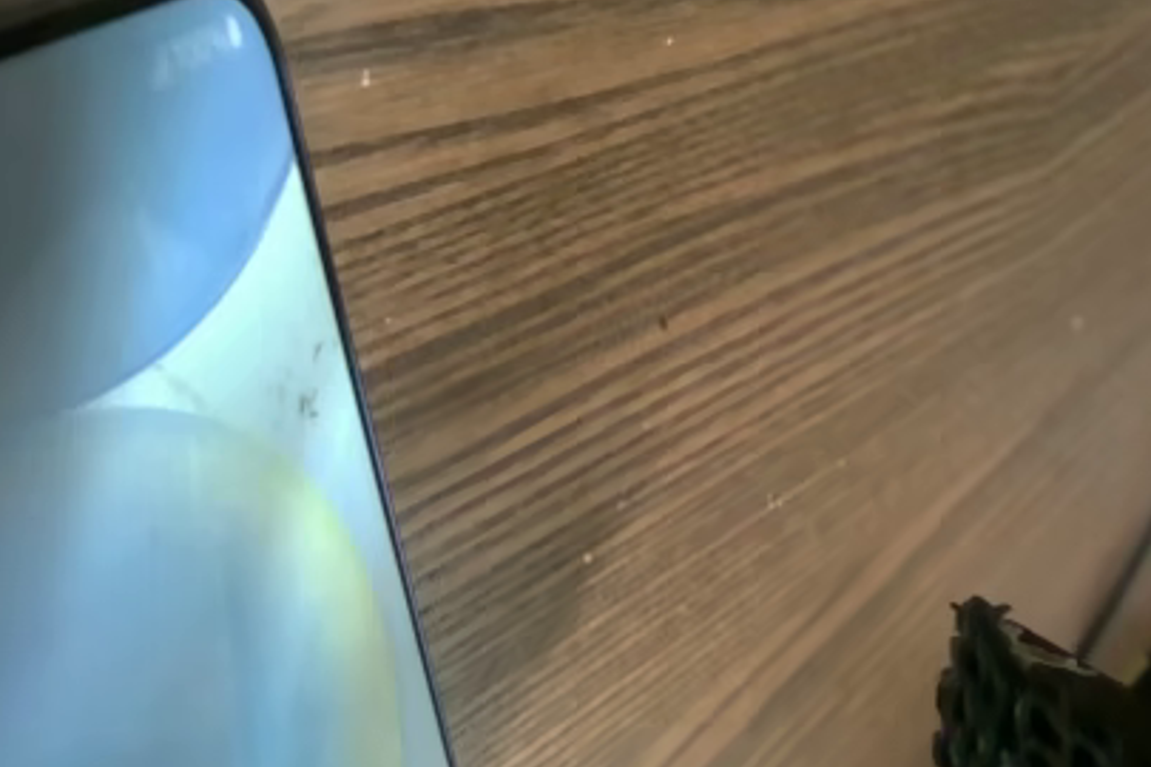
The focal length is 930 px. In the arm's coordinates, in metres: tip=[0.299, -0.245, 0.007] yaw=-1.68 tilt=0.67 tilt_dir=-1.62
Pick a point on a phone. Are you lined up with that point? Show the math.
Phone: pixel (44, 626)
Going straight down, the gripper lands at: (436, 532)
Error right in the picture ~ -0.043 m
Error up in the picture ~ 0.014 m (measured in the arm's xy plane; from this camera angle, the point appears below the landing spot)
Picture right, in the arm's axes = (cos(yaw), sin(yaw)) = (cos(-1.68), sin(-1.68)) = (-0.109, -0.994)
Picture up, in the arm's axes = (-sin(yaw), cos(yaw)) = (0.994, -0.109)
Move = error right * picture right + error up * picture up = -0.043 * (-0.109, -0.994) + 0.014 * (0.994, -0.109) = (0.019, 0.041) m
Goal = tip + move = (0.299, -0.245) + (0.019, 0.041) = (0.318, -0.204) m
Distance to move = sqrt(0.019**2 + 0.041**2) = 0.045 m
Lined up (within 0.02 m)? 0.045 >= 0.02, so no
